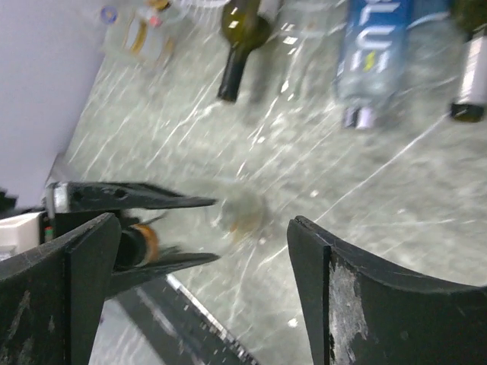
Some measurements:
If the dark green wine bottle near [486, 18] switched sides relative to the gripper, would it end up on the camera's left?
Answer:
Yes
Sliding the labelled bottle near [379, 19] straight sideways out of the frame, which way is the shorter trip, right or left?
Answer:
Right
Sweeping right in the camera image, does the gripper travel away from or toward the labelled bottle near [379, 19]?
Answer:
Toward
